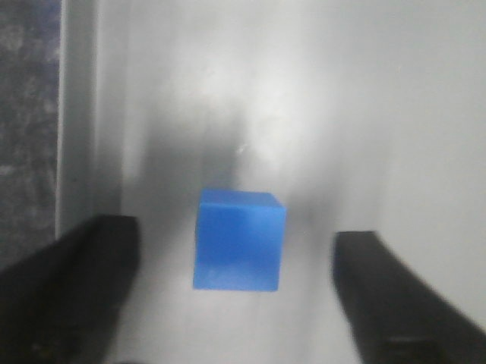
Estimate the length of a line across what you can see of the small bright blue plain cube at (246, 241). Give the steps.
Actual size ≈ 3.2 cm
Endpoints: (197, 238), (282, 244)
Size in the image = √((282 - 197)² + (244 - 238)²) = 85 px
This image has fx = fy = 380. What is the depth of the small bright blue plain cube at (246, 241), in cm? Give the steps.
Depth = focal length × actual size / size in the image = 380 × 3.2 / 85 = 14.3 cm
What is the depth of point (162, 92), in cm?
17.0
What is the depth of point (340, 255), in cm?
10.6
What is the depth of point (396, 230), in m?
0.19
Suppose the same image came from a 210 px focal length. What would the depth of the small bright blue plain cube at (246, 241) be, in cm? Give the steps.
Depth = focal length × actual size / size in the image = 210 × 3.2 / 85 = 7.9 cm
